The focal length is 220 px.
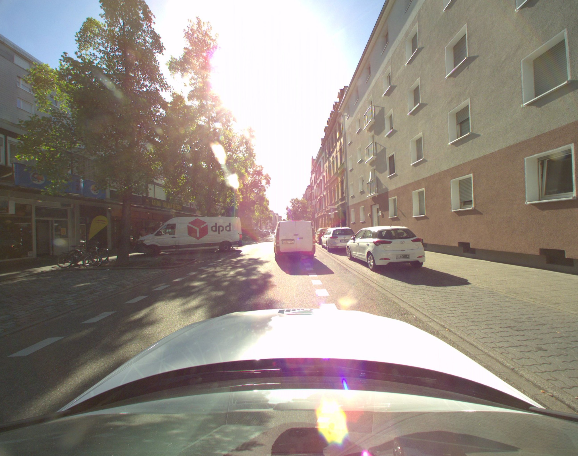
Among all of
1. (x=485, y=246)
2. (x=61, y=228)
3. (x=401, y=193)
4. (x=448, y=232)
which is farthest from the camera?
(x=61, y=228)

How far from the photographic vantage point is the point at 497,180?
7.18 meters

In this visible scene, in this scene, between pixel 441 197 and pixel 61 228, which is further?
pixel 61 228

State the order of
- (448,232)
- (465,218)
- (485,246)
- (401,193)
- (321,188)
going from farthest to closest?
(321,188) > (401,193) > (448,232) > (465,218) > (485,246)

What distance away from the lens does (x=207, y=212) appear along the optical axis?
20125 mm

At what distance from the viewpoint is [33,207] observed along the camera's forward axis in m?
12.1

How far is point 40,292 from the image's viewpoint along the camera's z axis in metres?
5.90

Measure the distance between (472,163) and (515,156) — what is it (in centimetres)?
153

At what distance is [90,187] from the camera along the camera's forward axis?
13.2 metres

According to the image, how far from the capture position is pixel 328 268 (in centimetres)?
802

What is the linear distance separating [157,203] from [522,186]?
78.1 ft

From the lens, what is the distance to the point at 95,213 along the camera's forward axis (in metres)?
16.7

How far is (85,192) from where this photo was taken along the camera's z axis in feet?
42.2

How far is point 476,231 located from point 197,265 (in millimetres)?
11452

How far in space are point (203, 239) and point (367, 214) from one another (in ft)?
44.1

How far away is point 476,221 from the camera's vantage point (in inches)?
316

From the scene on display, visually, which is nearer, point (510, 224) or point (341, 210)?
point (510, 224)

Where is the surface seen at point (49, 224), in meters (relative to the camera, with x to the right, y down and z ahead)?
(-16.03, -0.11, 14.23)

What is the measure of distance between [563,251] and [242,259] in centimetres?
1092

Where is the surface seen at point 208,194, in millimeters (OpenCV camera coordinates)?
(-7737, -2889, 19857)

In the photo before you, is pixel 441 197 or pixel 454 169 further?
pixel 441 197

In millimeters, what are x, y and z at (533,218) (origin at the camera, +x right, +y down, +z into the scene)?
(6850, -244, 6164)

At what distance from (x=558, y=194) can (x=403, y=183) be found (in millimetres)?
7294
